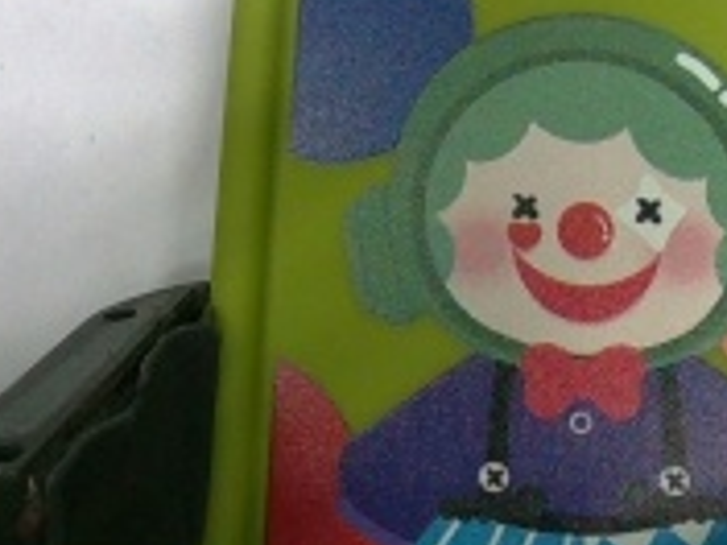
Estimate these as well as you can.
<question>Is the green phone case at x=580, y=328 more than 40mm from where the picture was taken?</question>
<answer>yes</answer>
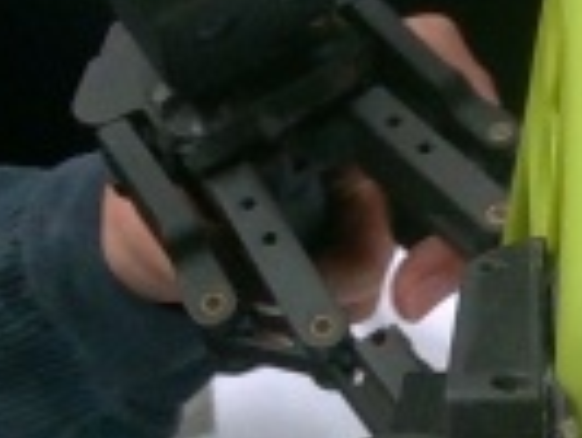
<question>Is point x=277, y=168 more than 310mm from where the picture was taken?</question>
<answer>no</answer>
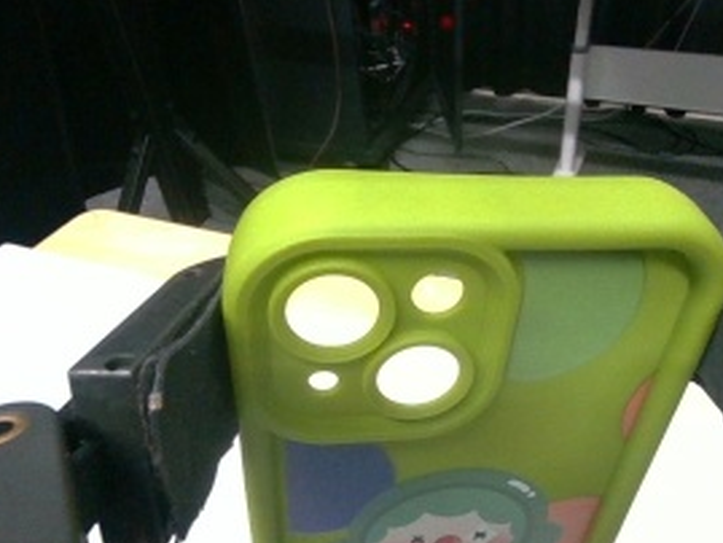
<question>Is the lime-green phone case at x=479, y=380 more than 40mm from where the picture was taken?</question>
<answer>yes</answer>
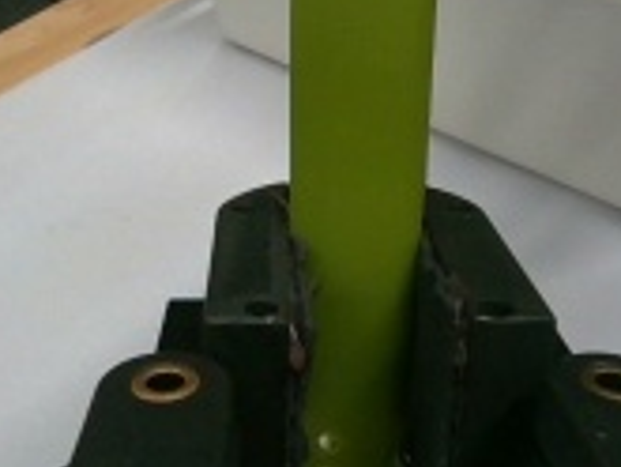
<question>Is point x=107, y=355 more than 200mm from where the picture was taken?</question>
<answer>yes</answer>
